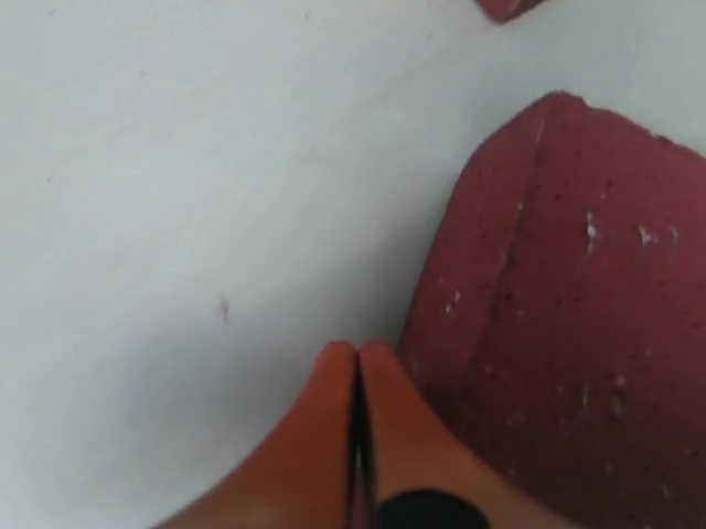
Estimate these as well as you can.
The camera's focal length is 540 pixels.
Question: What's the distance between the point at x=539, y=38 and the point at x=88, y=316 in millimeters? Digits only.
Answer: 172

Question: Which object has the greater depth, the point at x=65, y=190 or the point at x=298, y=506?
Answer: point at x=65, y=190

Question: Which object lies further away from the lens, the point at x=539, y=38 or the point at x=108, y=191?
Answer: point at x=539, y=38

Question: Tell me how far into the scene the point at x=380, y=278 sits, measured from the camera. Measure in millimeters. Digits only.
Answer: 159

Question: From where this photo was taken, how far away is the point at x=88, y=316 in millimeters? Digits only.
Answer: 138

